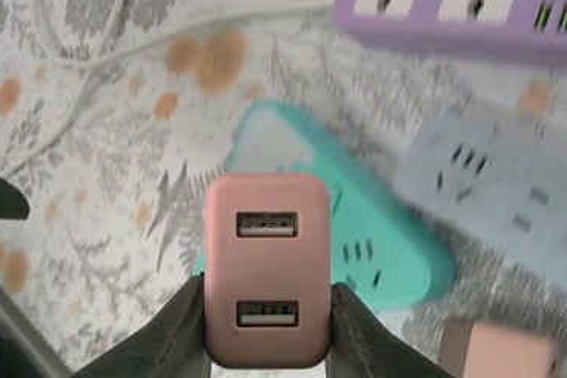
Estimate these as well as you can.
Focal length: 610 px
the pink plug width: 0.025 metres
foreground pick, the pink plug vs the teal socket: the pink plug
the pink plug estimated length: 0.039 metres
